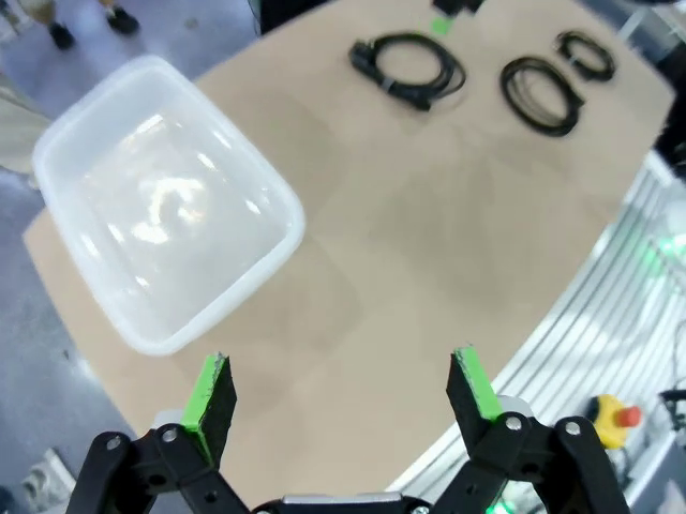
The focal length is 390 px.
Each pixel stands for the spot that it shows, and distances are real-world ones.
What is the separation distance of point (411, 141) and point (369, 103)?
0.280 ft

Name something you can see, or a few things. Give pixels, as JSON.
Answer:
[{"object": "clear plastic tub", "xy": [162, 205]}]

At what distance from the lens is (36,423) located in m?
1.143

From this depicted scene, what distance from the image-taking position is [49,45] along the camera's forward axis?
1682 millimetres

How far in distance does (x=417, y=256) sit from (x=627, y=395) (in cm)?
54.7

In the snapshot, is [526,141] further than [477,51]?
No

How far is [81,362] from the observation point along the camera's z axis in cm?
123.9

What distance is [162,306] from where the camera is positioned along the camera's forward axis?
430 millimetres

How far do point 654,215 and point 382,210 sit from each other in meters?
0.692

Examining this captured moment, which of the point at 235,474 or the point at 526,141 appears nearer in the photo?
the point at 235,474

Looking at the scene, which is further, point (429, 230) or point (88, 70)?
point (88, 70)

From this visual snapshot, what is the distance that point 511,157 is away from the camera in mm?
516

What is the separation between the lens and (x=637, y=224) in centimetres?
66.9

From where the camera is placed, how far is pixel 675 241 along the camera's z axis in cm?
63.8

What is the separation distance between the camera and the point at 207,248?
1.486 feet

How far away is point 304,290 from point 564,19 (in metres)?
0.793

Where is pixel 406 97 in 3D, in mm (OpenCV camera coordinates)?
(92, -236, 516)

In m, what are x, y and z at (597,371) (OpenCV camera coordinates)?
(0.472, 0.199, 0.590)
